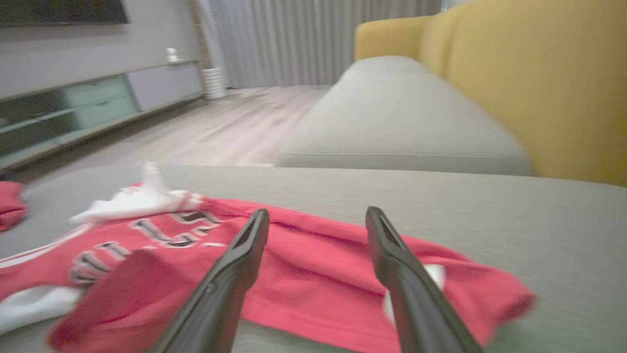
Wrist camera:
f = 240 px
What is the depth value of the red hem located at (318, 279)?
Around 0.180 m.
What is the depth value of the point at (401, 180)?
Around 0.322 m.
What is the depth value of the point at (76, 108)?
Around 1.604 m.
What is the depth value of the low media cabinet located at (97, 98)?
Around 1.721 m.
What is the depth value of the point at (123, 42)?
Around 2.132 m.
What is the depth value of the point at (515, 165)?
Around 0.458 m.
